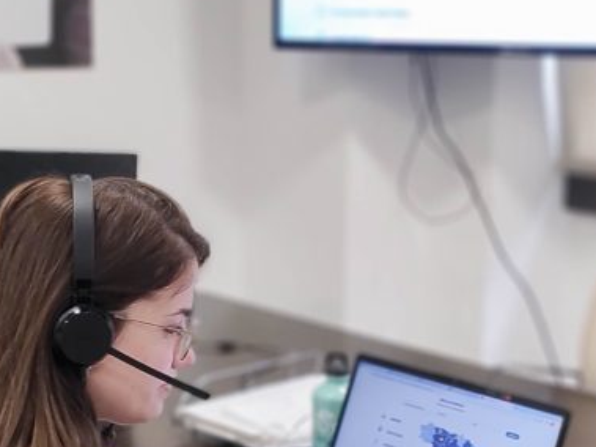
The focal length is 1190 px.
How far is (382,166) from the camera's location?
3435 mm

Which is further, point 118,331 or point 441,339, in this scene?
point 441,339

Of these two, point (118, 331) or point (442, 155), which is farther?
point (442, 155)

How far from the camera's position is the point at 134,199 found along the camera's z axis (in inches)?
43.9

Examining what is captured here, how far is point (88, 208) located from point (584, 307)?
2.65 meters

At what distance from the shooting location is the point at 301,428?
6.17ft

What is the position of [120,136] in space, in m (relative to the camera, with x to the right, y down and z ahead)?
(-0.49, -0.24, 3.31)

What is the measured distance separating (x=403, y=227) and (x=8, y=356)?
248 cm

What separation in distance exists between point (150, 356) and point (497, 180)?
2344 mm

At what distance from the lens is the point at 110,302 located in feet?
3.62

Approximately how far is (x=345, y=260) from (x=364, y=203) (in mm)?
171

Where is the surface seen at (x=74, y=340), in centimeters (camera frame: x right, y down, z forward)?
(-20, 10, 106)

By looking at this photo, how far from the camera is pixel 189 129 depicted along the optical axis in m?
3.49

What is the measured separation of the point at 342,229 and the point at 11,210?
7.71ft

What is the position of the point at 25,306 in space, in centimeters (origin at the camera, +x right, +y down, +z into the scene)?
(-25, 7, 106)

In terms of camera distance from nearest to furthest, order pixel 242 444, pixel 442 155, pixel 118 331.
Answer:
pixel 118 331, pixel 242 444, pixel 442 155

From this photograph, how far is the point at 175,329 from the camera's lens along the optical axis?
3.82 feet

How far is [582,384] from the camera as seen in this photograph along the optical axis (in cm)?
255

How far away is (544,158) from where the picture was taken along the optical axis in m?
3.46

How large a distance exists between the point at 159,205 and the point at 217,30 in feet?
8.03

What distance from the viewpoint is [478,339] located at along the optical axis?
136 inches

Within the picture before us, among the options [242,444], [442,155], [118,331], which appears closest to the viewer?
[118,331]

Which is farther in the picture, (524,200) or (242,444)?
(524,200)
